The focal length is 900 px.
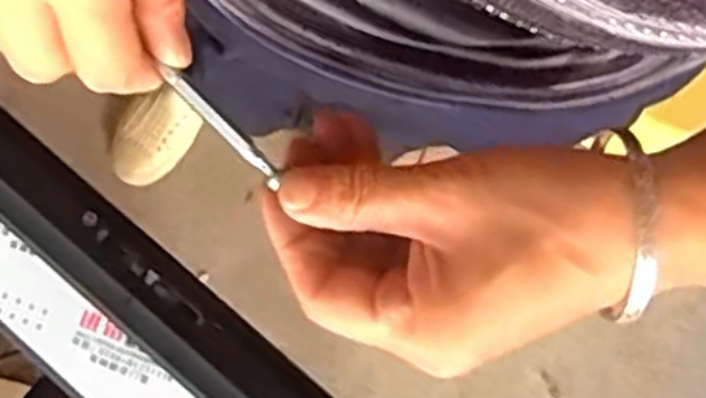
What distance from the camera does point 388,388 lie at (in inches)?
49.17

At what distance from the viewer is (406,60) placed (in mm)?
352

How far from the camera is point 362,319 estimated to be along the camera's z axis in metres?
0.295

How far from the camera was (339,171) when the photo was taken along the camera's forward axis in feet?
0.991

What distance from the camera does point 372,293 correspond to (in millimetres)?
297

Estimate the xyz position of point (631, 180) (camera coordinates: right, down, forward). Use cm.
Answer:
(8.2, -0.7, 28.8)

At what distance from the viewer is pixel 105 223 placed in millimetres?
442

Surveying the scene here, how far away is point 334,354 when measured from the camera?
49.06 inches

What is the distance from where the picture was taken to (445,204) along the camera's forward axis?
29.3 cm

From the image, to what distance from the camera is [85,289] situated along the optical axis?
38.4 centimetres
